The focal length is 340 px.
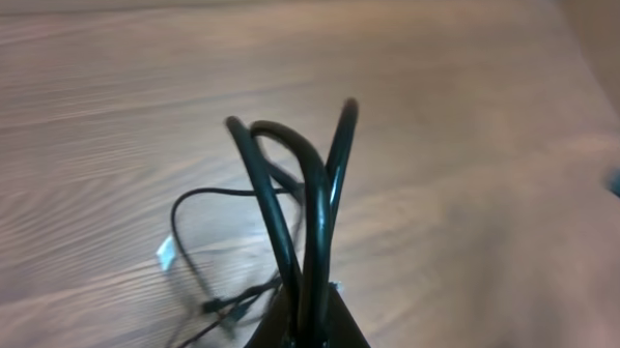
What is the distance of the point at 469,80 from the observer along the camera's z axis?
2.158 feet

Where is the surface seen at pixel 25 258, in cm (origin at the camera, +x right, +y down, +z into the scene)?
(-32.8, 9.7, 38.8)

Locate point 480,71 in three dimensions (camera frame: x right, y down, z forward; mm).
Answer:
(344, -206, 674)

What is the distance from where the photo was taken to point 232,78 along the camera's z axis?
0.525 m

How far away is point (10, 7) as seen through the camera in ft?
1.503

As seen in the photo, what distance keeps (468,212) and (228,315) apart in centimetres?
41.2

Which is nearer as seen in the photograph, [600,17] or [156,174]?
[156,174]

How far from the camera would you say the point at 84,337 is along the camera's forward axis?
380mm

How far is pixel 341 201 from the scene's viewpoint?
512mm

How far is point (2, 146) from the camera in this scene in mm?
416

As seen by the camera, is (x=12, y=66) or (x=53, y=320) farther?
(x=12, y=66)

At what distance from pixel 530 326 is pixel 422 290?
0.665 ft

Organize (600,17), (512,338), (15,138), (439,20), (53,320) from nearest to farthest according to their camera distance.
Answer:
(53,320)
(15,138)
(512,338)
(439,20)
(600,17)

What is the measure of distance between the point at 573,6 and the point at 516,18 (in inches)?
6.12

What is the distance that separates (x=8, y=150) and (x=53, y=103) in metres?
0.078

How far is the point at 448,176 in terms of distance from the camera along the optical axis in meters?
0.576

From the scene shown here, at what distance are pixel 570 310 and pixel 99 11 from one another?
0.897 metres

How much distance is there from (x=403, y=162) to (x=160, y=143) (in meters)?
0.376

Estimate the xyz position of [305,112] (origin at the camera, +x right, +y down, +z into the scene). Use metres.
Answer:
(-0.007, -0.099, 0.541)

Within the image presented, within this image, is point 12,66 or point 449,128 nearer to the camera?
point 12,66

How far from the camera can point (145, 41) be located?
0.506m

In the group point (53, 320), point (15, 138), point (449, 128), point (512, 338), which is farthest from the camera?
point (449, 128)

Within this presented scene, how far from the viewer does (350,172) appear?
530 mm
